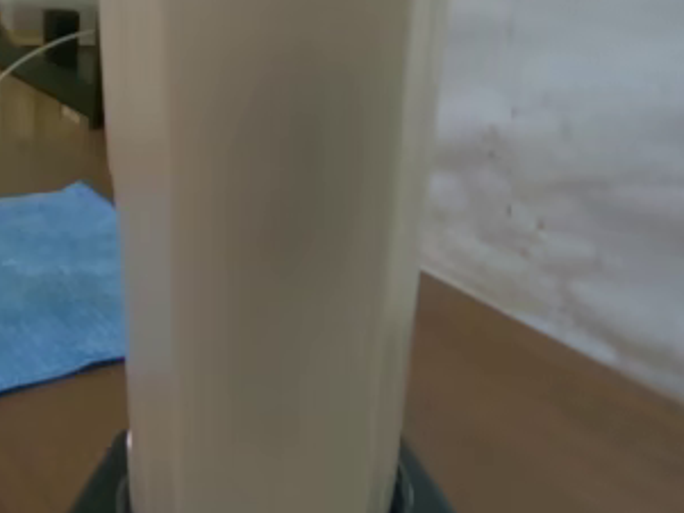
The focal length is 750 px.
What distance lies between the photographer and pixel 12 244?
594 mm

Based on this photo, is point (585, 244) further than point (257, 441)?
Yes

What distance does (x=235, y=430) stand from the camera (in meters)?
0.063

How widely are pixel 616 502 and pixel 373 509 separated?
0.397 meters

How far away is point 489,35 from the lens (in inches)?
23.53

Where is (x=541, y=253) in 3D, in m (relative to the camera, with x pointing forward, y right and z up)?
(0.593, 0.150, 0.004)

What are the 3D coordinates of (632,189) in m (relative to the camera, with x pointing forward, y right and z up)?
(0.536, 0.197, 0.047)

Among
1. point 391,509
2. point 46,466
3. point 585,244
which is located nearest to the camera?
point 391,509

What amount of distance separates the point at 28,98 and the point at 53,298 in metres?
0.863

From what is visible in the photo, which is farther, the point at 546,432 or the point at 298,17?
the point at 546,432

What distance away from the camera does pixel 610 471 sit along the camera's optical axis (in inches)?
17.97

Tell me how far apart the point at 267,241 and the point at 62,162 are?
811 mm

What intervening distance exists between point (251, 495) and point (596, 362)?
21.36 inches

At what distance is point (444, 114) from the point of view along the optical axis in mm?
637

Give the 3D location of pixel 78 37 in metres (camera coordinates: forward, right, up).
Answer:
(1.341, -0.500, 0.415)

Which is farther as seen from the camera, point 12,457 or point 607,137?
point 607,137

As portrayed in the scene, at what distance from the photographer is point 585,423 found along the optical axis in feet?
1.626

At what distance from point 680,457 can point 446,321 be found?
180mm

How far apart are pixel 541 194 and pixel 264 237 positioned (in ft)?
1.813

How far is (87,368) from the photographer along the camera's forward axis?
1.504 ft

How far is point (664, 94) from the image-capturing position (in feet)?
1.683

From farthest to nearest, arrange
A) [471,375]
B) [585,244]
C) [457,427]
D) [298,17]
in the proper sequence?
1. [585,244]
2. [471,375]
3. [457,427]
4. [298,17]

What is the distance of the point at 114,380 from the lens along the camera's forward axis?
1.488 feet
